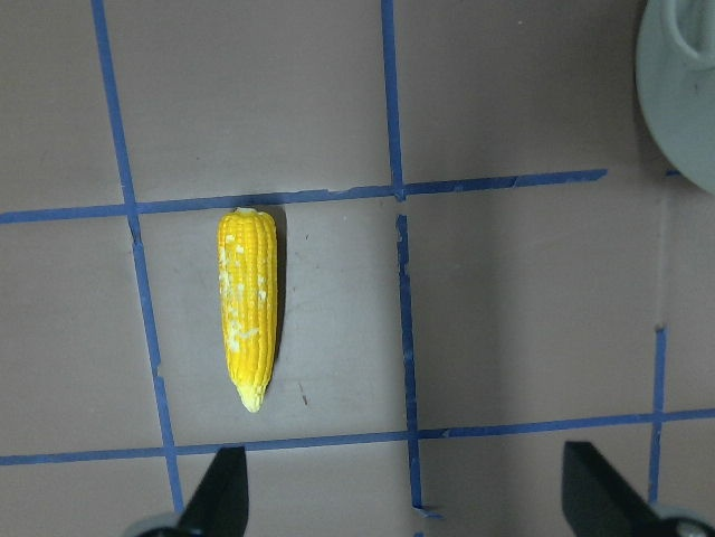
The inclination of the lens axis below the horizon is 78 deg.
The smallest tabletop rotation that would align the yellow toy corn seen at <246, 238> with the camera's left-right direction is 89 deg.
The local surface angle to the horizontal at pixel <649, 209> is 0 deg.
